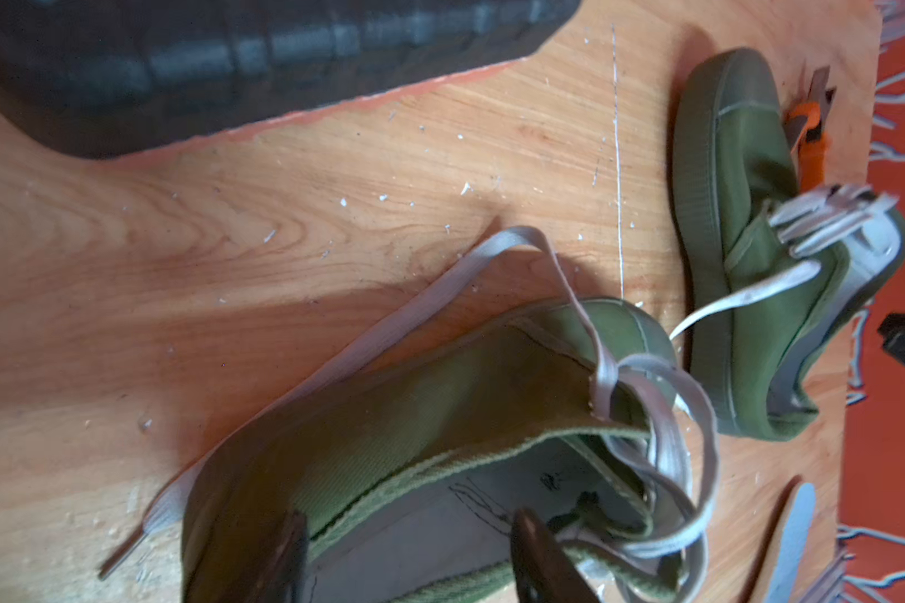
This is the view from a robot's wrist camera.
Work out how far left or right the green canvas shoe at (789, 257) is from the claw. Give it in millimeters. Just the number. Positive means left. -248
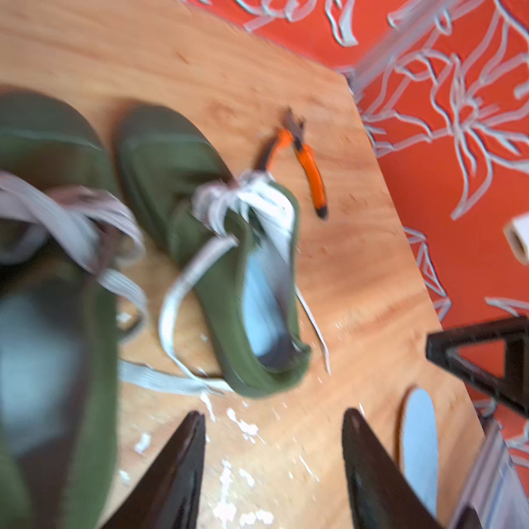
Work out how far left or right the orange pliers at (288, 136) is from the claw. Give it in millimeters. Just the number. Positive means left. -23
